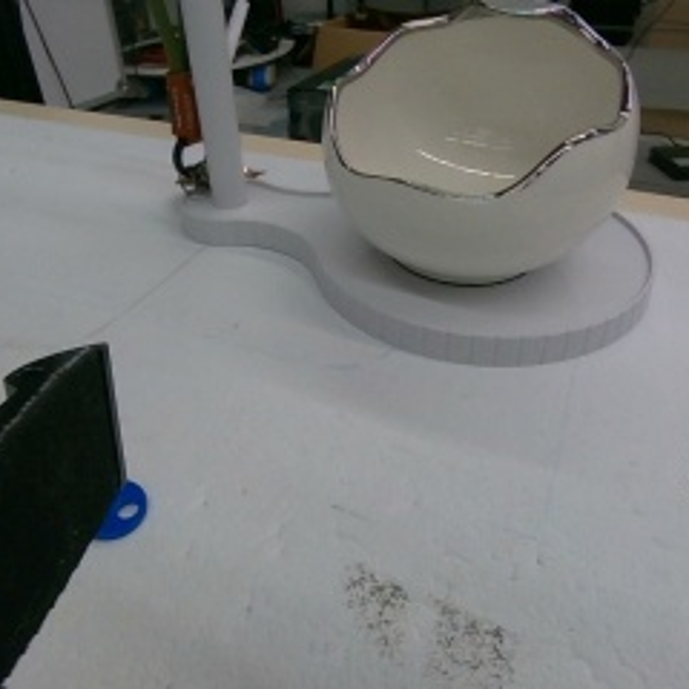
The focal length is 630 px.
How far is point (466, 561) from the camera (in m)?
0.19
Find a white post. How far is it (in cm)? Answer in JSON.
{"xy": [213, 58], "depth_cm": 31.1}
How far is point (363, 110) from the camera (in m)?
0.29
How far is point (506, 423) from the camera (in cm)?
23.4
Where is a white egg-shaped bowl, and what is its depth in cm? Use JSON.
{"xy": [483, 122], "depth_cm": 31.0}
